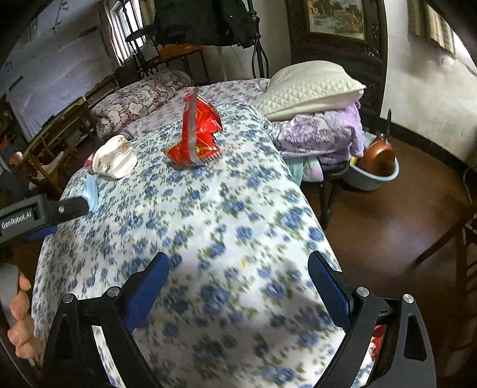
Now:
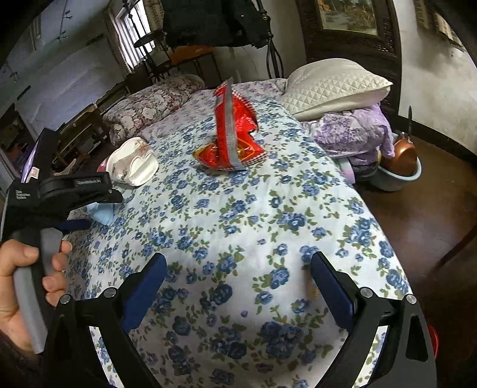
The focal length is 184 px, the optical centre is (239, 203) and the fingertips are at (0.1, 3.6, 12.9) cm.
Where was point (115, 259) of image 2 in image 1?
[97, 238]
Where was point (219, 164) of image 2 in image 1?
[182, 161]
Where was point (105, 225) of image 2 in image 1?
[90, 211]
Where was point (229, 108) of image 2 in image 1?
[193, 114]
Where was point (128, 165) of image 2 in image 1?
[111, 160]
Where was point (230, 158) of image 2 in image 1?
[190, 156]
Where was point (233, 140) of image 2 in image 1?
[193, 141]
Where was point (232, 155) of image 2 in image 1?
[192, 154]
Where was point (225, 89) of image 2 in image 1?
[191, 97]
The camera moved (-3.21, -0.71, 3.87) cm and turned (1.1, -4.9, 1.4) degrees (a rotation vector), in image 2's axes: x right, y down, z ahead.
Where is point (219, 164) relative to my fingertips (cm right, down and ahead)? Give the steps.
In image 1: (182, 161)
Lens distortion: too large to triangulate
Depth ≈ 18.9 cm
Right of the camera = (x - centre x) × depth / focal length = (219 - 239) × 18.9 / 184 = -2.1 cm
Down from the camera = (y - centre y) × depth / focal length = (164 - 203) × 18.9 / 184 = -4.0 cm
Offset = (right, down, depth) - fingertips = (-2.1, -4.0, 18.9) - (0.1, 3.6, 12.9) = (-2.2, -7.6, 6.0) cm
Between the fingers? no
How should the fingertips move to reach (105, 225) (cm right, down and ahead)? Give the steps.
In image 1: (90, 211)
Lens distortion: too large to triangulate
Depth ≈ 21.1 cm
Right of the camera ≈ -19.1 cm
Down from the camera ≈ 3.1 cm
Offset = (right, down, depth) - fingertips = (-19.1, 3.1, 21.1) - (0.1, 3.6, 12.9) = (-19.2, -0.5, 8.2) cm
Between the fingers? no
